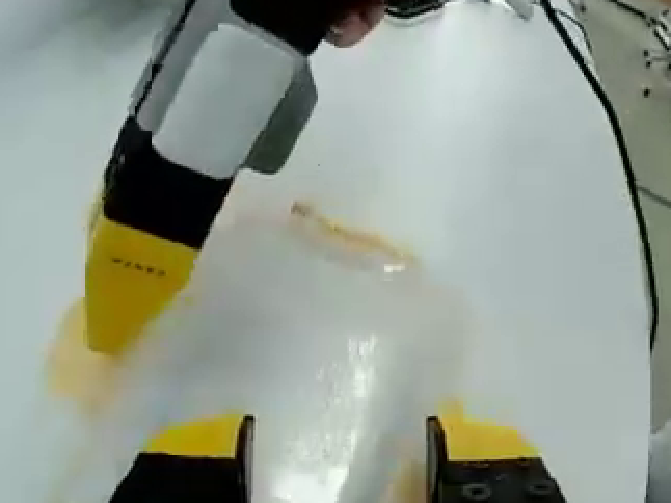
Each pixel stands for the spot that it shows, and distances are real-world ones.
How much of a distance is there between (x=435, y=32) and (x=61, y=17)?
1.656ft

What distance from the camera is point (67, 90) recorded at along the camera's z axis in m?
0.344

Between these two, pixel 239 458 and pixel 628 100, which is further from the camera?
pixel 628 100

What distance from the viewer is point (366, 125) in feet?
1.152

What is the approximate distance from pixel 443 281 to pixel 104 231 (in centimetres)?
21.2

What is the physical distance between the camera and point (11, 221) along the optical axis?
249 mm

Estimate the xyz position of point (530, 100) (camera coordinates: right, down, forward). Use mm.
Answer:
(210, -158, 418)

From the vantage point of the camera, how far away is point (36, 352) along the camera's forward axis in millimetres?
201

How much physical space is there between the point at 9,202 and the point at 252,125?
285 millimetres

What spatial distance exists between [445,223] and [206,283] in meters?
0.161

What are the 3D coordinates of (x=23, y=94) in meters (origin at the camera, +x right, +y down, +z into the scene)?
(-0.314, -0.148, 0.338)

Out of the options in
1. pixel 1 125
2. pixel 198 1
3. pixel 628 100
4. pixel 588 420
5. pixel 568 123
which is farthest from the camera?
pixel 628 100

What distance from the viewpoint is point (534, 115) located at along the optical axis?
1.312ft

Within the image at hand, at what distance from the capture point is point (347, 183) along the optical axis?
30.6cm

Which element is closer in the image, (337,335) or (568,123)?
(337,335)

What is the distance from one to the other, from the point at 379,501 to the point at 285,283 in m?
0.130

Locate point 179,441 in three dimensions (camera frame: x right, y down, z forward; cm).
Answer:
(-3.6, 4.5, 9.1)

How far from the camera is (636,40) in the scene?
286.1 cm

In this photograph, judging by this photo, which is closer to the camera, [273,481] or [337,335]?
[273,481]

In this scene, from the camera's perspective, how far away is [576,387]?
0.738ft

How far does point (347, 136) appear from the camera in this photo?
339 mm

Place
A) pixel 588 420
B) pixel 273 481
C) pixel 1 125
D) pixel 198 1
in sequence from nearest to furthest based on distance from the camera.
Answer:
pixel 198 1, pixel 273 481, pixel 588 420, pixel 1 125

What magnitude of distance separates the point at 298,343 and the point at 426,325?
73mm
